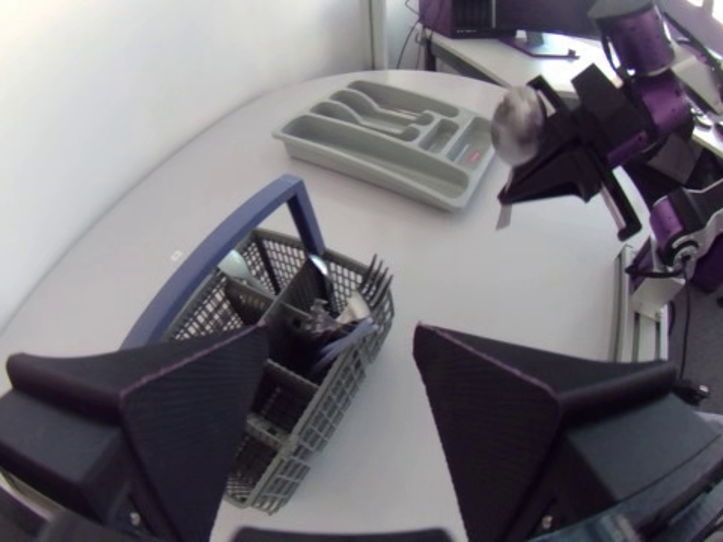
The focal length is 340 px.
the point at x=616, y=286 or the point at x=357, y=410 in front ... the point at x=357, y=410
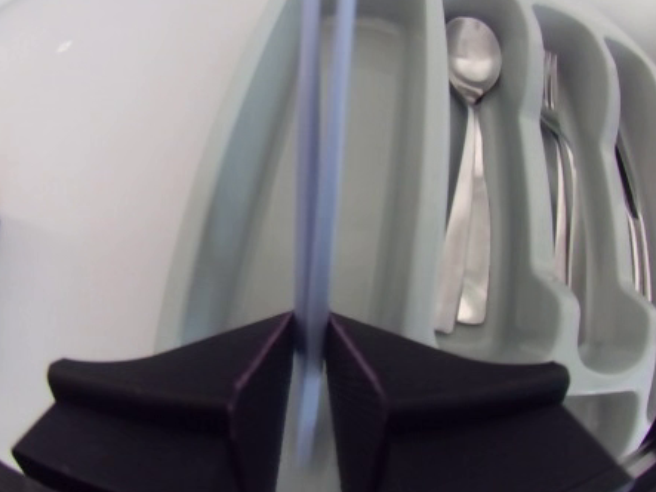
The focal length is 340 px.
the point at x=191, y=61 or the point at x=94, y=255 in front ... the point at x=94, y=255
